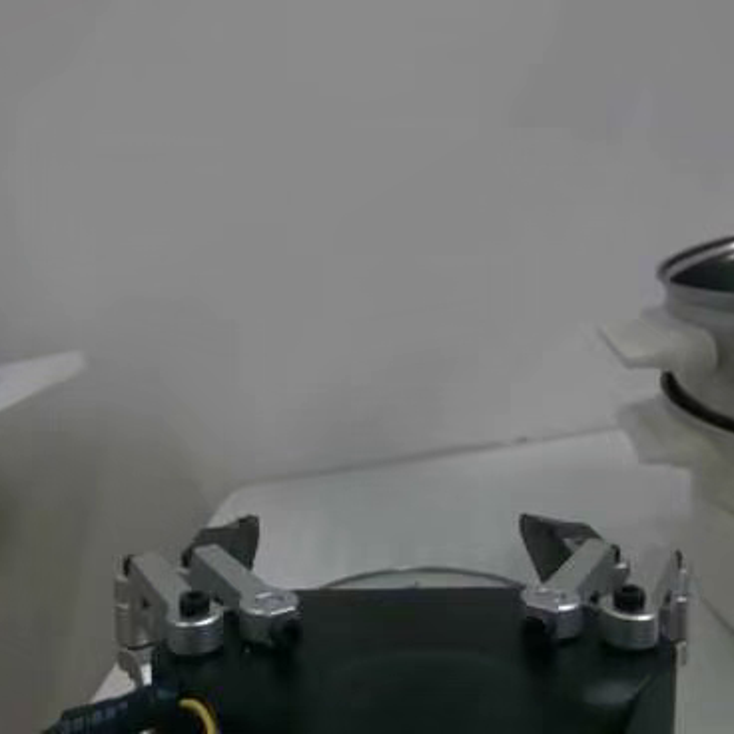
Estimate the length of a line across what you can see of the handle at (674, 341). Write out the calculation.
Actual size ≈ 6.8 cm
Opposite edges: (599, 332), (715, 347)
Size in pixels = sqrt((715 - 599)^2 + (347 - 332)^2) = 117 px
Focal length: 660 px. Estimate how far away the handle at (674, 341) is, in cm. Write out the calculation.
Depth = focal length * actual size / size in pixels = 660 * 6.8 / 117 = 38.4 cm
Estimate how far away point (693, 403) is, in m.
0.375
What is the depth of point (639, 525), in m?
0.535
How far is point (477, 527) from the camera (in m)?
0.584
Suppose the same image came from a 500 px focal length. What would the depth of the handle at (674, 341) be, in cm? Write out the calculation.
Depth = focal length * actual size / size in pixels = 500 * 6.8 / 117 = 29.1 cm
